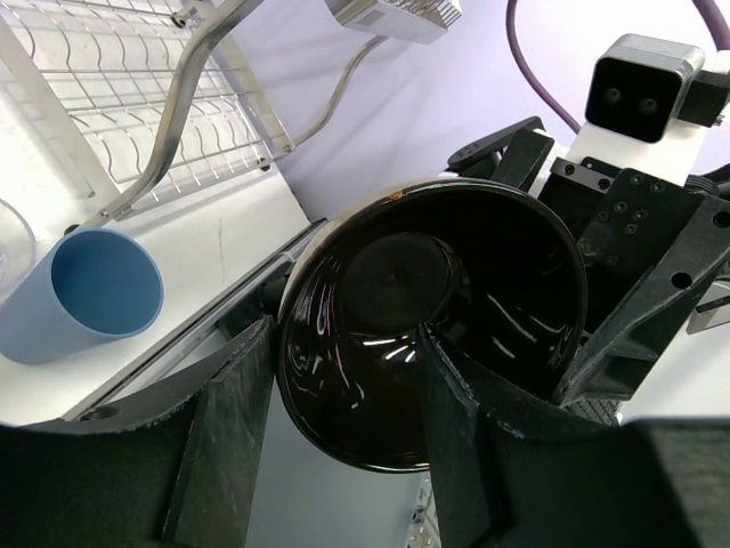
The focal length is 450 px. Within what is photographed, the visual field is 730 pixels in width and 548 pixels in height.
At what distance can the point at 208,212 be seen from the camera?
62.5 cm

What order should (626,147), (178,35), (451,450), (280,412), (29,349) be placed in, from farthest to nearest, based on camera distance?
1. (178,35)
2. (280,412)
3. (29,349)
4. (626,147)
5. (451,450)

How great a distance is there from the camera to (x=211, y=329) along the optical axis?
1.825 ft

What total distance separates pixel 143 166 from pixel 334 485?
0.505m

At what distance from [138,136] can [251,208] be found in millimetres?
198

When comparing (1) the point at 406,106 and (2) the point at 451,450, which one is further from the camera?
(1) the point at 406,106

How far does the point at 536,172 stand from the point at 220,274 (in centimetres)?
46.7

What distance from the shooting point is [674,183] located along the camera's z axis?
0.213 m

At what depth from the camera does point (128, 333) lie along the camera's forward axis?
324mm

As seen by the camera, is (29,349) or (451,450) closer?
(451,450)

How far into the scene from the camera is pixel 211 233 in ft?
2.027

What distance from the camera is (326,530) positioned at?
59.8 centimetres

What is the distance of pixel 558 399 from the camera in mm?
171

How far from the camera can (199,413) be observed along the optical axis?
81 millimetres

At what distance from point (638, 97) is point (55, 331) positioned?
391 mm

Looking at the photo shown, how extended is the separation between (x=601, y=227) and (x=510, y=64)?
555 mm

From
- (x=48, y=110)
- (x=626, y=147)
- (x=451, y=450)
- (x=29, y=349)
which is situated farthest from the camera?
(x=48, y=110)

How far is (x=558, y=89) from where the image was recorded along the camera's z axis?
67.9 cm

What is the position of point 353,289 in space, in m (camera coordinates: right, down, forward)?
(-0.004, 0.005, 0.175)

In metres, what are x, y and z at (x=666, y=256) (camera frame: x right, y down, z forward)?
(0.135, -0.009, 0.197)

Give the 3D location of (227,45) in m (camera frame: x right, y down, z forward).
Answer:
(-0.220, -0.375, 0.715)

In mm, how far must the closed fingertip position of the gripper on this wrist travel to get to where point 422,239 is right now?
47

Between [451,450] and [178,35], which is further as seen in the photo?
[178,35]

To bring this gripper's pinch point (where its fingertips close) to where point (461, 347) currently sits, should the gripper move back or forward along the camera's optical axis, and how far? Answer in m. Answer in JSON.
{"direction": "forward", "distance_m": 0.035}

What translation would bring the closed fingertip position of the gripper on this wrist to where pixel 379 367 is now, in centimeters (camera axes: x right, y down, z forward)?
(1.2, 1.9, 3.4)

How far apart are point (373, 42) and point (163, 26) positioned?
326 mm

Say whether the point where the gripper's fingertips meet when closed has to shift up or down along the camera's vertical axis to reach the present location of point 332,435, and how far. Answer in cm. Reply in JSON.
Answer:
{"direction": "down", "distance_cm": 4.0}
